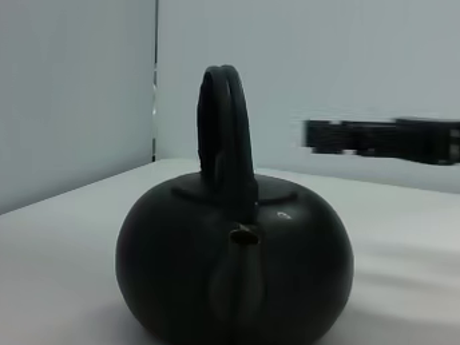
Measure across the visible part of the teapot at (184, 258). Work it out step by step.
Actual size ~ 11.4 cm
Edges: (125, 300), (293, 183)
Size in the image = sqrt((293 - 125)**2 + (300 - 183)**2) = 205 px
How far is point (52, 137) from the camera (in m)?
0.801
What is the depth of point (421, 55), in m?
0.834
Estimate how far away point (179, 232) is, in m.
0.425
